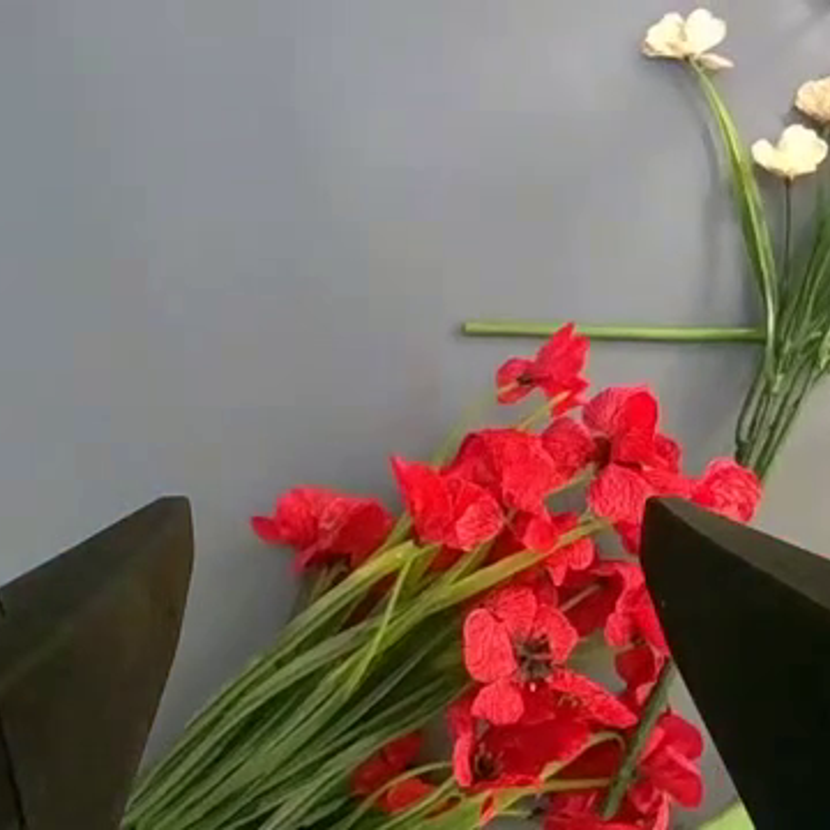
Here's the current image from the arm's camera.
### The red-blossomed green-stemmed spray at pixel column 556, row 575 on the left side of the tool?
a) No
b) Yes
a)

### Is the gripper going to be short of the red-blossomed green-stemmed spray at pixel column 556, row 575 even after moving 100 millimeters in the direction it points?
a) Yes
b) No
b)

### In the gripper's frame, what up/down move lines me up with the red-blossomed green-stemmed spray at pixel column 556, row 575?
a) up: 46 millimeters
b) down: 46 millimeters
b)

